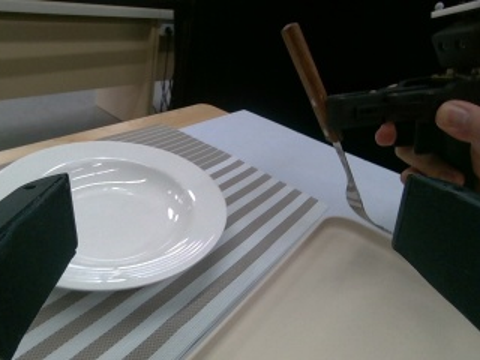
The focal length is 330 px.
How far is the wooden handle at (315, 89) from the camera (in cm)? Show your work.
Physical size ≈ 9.9 cm
Edges: (288, 24), (337, 142)
Size in the image = √((337 - 288)² + (142 - 24)²) = 128 px
Distance from the camera = focal length · physical size / size in the image = 330 · 9.9 / 128 = 25.5 cm
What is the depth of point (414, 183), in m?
0.090
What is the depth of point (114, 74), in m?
1.779
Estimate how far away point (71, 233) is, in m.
0.089
